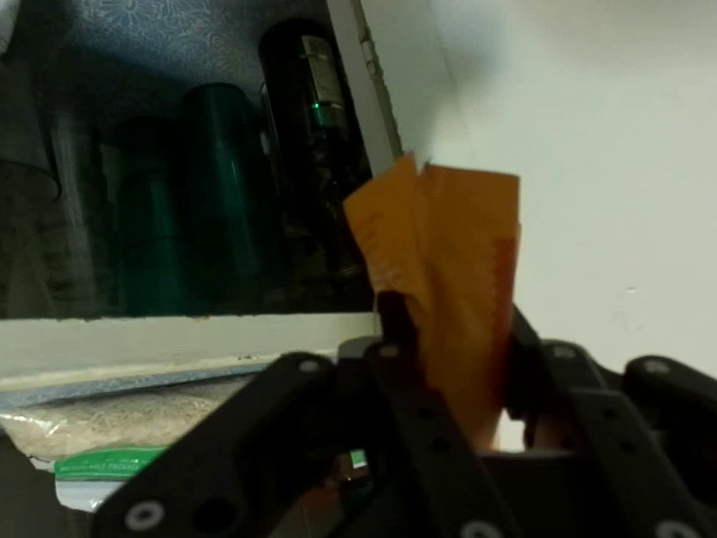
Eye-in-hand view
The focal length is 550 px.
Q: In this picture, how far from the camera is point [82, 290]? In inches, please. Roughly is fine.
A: 18 inches
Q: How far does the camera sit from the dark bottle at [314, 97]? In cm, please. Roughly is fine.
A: 45 centimeters
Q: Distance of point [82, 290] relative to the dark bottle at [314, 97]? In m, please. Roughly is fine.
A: 0.26 meters
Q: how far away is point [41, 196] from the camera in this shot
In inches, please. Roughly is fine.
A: 16 inches
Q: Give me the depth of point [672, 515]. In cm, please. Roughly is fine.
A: 7 centimeters
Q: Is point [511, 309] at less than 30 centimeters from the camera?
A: yep
